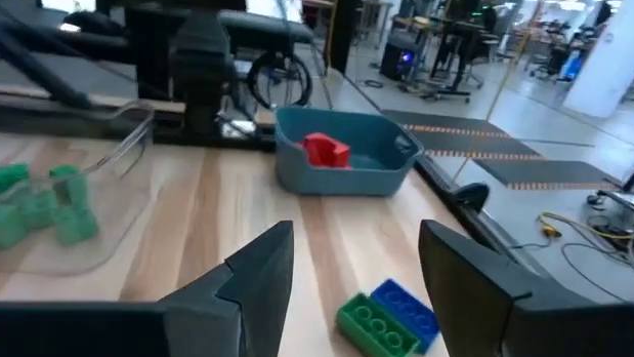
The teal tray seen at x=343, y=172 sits 44.9 cm from the camera.
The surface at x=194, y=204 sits 40.7 cm from the camera.
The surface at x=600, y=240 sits 230.5 cm from the camera.
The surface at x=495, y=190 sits 270.9 cm from the camera.
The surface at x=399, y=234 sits 42.4 cm from the camera.
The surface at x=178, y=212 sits 38.9 cm from the camera.
